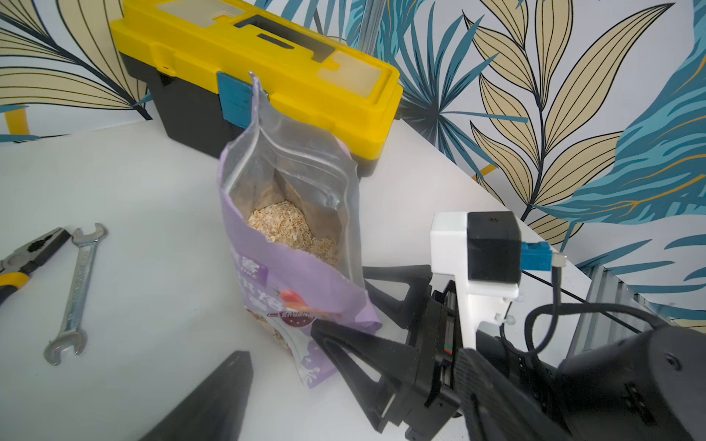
How far is it from the fingertips to the wrench near column 72, row 336?
[A] 31.6 cm
[B] 22.3 cm
[A]

